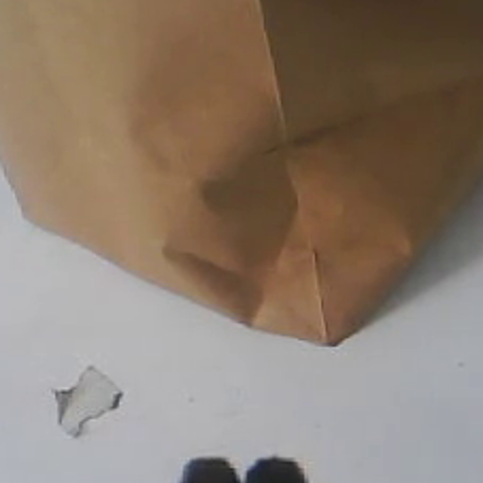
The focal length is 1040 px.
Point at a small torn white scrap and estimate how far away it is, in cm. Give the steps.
Location: (94, 394)
Opposite edges: (57, 421), (109, 381)
Size in pixels = sqrt((109 - 57)^2 + (421 - 381)^2) = 66 px
Physical size ≈ 2.0 cm
Depth = focal length * physical size / size in pixels = 1040 * 2.0 / 66 = 31.5 cm
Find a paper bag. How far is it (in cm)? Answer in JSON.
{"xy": [252, 26], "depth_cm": 22.7}
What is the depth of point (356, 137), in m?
0.275
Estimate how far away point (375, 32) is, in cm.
26.1
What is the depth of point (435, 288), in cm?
31.9
